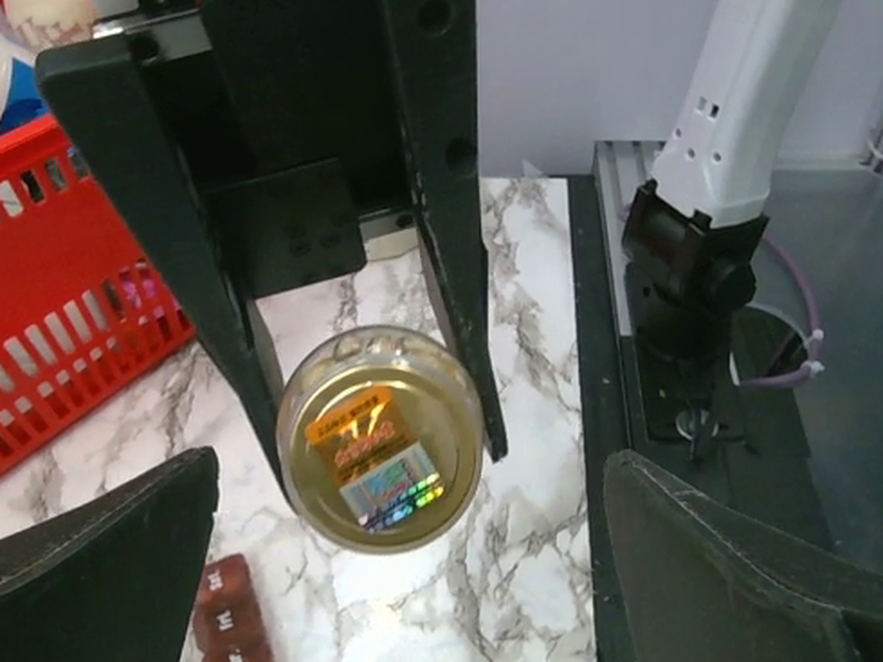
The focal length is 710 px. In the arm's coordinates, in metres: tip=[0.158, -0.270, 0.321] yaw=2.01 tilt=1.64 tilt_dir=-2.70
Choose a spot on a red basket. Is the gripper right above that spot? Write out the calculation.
Red basket: pixel (11, 302)
Where the gripper would land: (409, 470)
Error right in the image ≈ -0.284 m
Error up in the image ≈ 0.261 m
Image right, in the arm's axes = (cos(yaw), sin(yaw)) = (cos(2.01), sin(2.01)) = (-0.425, 0.905)
Image up, in the arm's axes = (-sin(yaw), cos(yaw)) = (-0.905, -0.425)
Move = error right × image right + error up × image up = -0.284 × (-0.425, 0.905) + 0.261 × (-0.905, -0.425) = (-0.116, -0.368) m
Target = tip + move = (0.158, -0.270) + (-0.116, -0.368) = (0.042, -0.638) m
Distance to move = √((-0.116)² + (-0.368)²) = 0.386 m
Lined up (within 0.02 m)? 0.386 ≥ 0.02, so no
